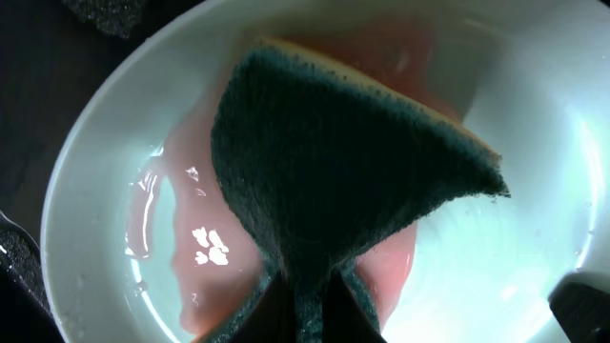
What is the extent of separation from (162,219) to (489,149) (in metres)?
0.11

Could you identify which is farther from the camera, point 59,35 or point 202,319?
point 202,319

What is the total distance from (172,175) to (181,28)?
0.139ft

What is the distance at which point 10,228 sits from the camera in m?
0.10

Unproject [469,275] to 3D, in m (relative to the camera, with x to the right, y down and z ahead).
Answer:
(0.059, 0.038, 0.113)

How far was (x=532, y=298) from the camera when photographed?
0.386 feet

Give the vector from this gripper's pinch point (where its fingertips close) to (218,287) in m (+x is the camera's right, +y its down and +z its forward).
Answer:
(-0.030, 0.007, 0.013)

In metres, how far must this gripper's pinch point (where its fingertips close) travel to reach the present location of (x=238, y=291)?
0.03

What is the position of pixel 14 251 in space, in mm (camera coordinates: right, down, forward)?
(-97, 26, 101)

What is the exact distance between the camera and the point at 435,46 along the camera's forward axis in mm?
81

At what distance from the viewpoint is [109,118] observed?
86mm

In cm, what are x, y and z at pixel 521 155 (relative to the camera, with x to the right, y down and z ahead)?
(6.6, -0.5, 9.5)

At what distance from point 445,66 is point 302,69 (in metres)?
0.04

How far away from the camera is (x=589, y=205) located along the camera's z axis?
0.10 meters

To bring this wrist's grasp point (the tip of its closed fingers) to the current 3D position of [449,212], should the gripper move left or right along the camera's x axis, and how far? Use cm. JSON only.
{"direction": "right", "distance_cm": 4.8}

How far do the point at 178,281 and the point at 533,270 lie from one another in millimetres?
129

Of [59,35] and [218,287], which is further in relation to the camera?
[218,287]

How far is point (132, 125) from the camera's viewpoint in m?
0.09

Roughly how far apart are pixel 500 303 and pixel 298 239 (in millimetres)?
92

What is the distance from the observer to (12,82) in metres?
0.08

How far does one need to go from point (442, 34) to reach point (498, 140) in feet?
0.12

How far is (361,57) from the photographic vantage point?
0.268 feet

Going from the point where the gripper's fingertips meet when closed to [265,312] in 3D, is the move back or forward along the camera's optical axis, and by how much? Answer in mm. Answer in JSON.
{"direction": "back", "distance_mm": 31}

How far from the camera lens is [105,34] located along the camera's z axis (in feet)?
0.25

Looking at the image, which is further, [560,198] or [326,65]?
[560,198]
